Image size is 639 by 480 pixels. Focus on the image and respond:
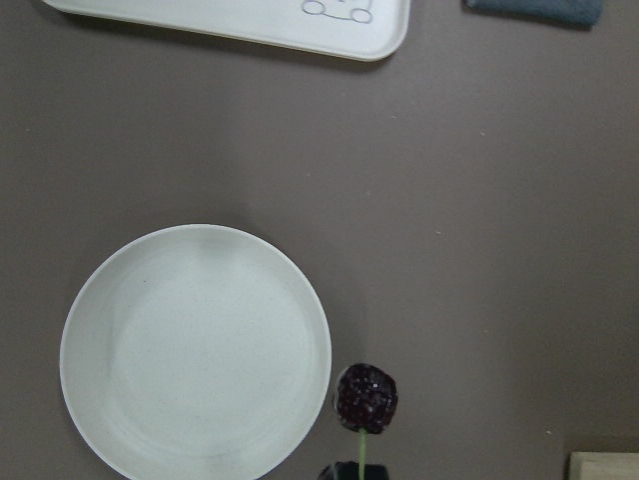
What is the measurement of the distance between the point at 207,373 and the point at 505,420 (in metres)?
0.25

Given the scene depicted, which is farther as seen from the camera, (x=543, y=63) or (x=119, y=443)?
(x=543, y=63)

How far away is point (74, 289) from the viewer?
36.1 centimetres

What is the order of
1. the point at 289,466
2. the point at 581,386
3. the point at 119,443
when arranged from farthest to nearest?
the point at 581,386 → the point at 289,466 → the point at 119,443

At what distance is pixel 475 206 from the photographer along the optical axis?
0.39 meters

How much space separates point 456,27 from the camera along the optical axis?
0.40m

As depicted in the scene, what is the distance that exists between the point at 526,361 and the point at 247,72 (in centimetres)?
33.7

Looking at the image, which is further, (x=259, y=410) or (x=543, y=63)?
(x=543, y=63)

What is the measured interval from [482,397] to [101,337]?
311 mm

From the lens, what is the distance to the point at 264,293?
1.210ft

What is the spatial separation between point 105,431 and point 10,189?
0.655 feet

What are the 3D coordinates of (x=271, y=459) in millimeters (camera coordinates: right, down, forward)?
(-38, 167, 349)

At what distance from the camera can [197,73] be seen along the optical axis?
37.6 centimetres

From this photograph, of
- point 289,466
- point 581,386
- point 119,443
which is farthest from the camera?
point 581,386

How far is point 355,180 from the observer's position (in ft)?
1.26

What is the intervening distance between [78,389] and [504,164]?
38.3 cm

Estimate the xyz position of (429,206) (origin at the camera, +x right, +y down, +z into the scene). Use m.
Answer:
(0.092, -0.027, 0.390)

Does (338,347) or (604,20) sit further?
(604,20)

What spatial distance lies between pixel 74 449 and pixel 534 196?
1.402ft

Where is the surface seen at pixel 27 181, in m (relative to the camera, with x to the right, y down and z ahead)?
(-0.230, -0.045, 0.361)

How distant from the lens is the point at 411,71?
0.39 meters

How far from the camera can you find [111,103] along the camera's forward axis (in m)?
0.37

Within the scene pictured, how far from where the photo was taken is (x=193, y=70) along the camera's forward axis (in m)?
0.38
